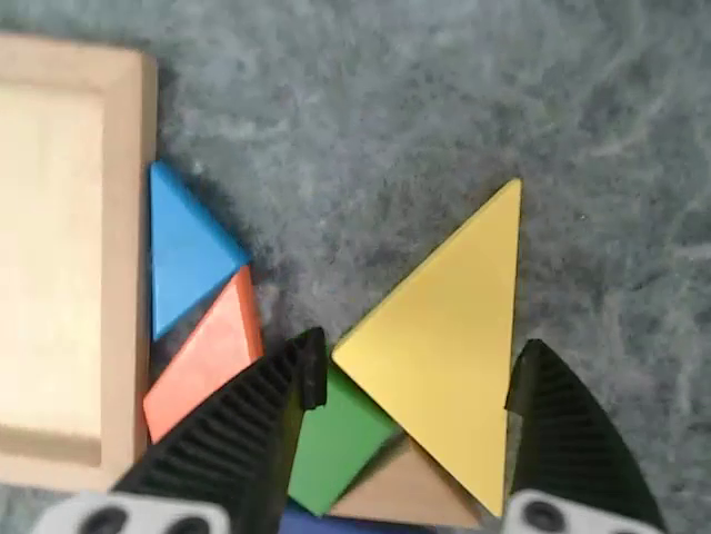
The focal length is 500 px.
> Is the flat yellow triangle seen at column 450, row 333 at less than 8 in from the camera? Format: JSON
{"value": true}
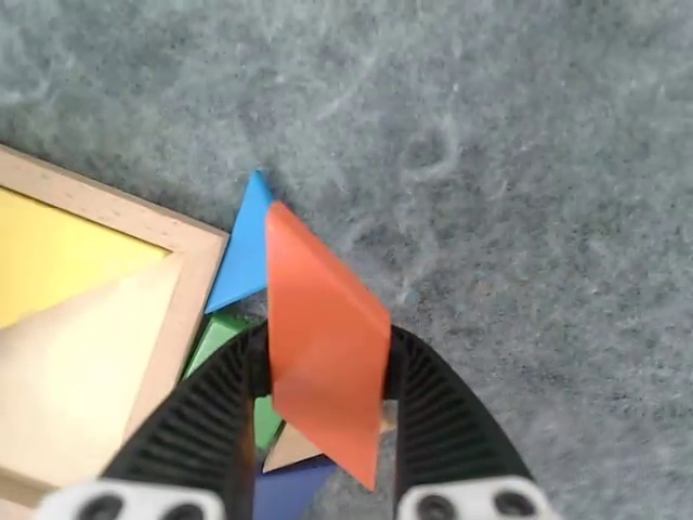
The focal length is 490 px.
> Is pixel column 474, row 210 at less than 3 in from the camera? Format: JSON
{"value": false}
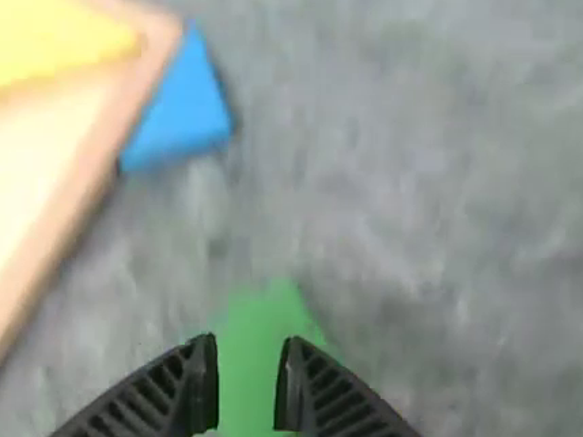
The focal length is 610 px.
> Is pixel column 544, row 155 at less than 4 in from the camera? Format: JSON
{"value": false}
